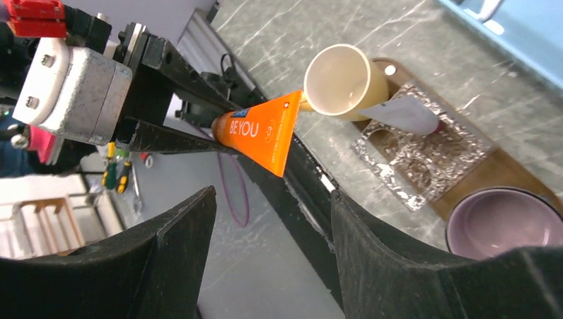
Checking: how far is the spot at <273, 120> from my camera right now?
I'd estimate 172 mm.

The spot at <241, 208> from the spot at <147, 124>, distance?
Around 419 mm, point to point.

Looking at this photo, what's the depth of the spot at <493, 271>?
37 mm or so.

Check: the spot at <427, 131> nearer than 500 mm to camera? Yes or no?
Yes.

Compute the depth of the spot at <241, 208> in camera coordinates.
Looks like 604 mm.

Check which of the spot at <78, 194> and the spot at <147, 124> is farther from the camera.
The spot at <78, 194> is further.

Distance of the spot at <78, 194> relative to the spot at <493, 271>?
3096 mm

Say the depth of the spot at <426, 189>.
Its depth is about 303 mm.

